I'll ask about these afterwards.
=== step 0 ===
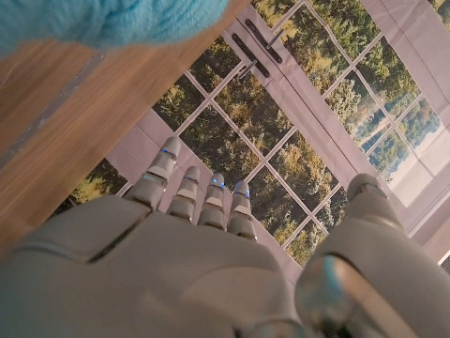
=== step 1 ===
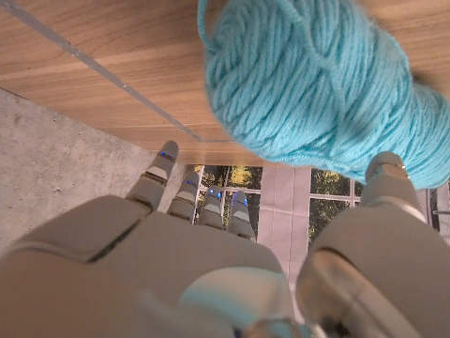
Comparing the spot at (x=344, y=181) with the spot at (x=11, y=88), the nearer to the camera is the spot at (x=11, y=88).
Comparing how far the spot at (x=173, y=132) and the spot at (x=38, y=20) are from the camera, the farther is the spot at (x=173, y=132).
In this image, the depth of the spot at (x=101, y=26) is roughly 20.2 centimeters.
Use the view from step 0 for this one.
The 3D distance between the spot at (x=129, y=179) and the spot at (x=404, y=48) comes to 79.3 centimeters.
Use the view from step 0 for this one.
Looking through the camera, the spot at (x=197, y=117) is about 52.3 centimeters away.
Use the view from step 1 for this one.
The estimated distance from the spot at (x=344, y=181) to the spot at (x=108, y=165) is 64.0 centimeters.
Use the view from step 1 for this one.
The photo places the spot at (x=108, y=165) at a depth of 53.6 centimeters.
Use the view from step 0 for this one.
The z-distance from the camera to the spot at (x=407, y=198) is 57.6 centimeters.
